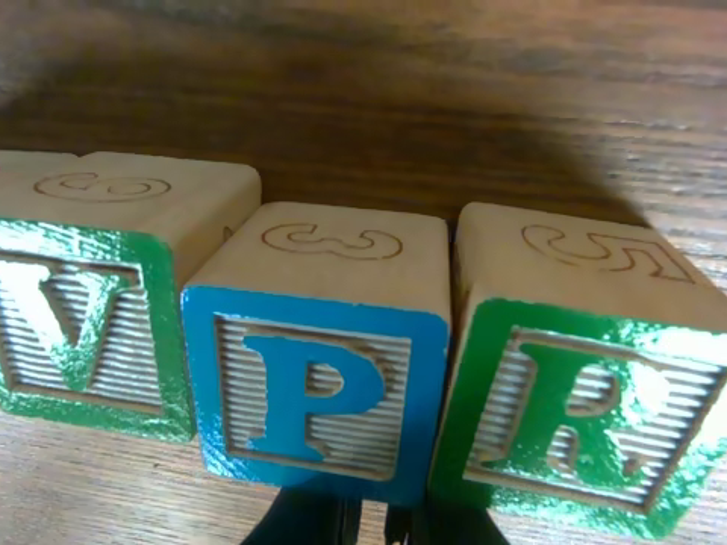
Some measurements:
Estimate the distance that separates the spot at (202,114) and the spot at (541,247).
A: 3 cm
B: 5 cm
B
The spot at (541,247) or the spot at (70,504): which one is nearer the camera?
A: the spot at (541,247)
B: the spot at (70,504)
A
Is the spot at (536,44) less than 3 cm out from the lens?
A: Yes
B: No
B
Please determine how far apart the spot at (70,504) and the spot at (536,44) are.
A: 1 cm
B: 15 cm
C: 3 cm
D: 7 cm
B
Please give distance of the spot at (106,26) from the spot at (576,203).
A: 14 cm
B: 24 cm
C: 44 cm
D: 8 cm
D
